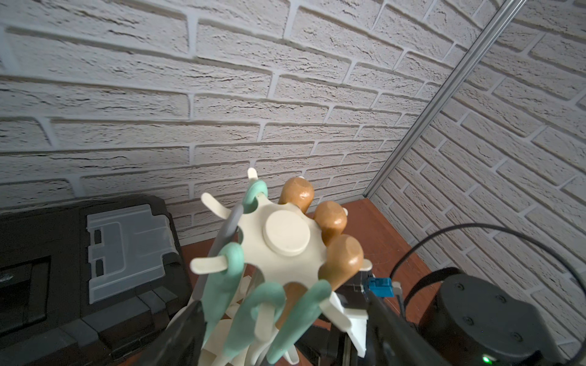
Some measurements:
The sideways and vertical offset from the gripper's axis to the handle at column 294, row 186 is 4 mm right and 27 mm up.
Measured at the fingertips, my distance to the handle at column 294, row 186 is 67 mm.
